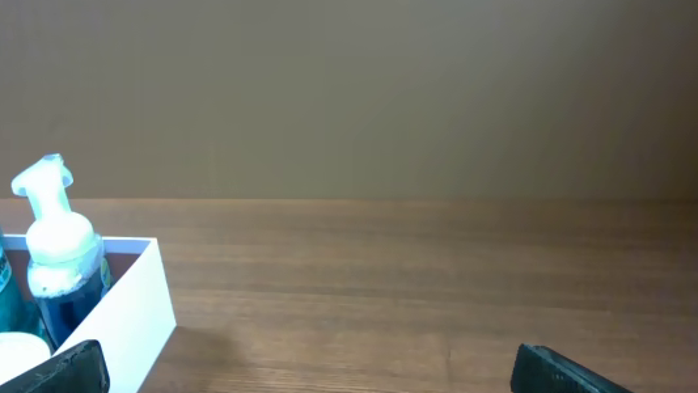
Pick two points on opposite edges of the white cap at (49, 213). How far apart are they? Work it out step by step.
True size ~ 6.9 cm
Edge pixels: (31, 165), (68, 259)
Apparent size = sqrt((68 - 31)**2 + (259 - 165)**2) = 101 px
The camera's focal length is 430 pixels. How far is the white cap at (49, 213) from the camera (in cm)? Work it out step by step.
Depth = focal length * true size / apparent size = 430 * 6.9 / 101 = 29.4 cm
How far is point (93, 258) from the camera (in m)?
0.307
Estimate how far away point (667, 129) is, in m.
0.561
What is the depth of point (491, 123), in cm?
57.5
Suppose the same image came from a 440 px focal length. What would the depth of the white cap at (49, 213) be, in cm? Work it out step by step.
Depth = focal length * true size / apparent size = 440 * 6.9 / 101 = 30.1 cm
